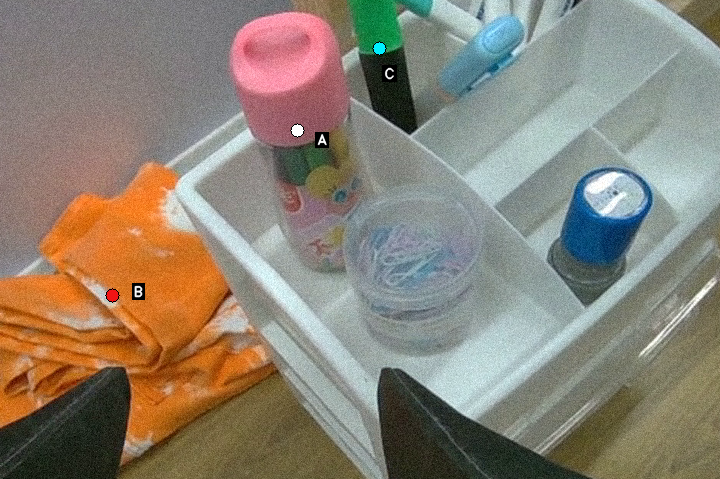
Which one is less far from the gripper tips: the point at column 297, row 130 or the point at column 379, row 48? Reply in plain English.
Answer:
The point at column 297, row 130 is nearest.
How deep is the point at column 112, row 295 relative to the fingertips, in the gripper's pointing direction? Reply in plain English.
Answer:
Approx. 24.8cm.
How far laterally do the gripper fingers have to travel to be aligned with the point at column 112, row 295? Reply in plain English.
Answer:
13.1cm left or so.
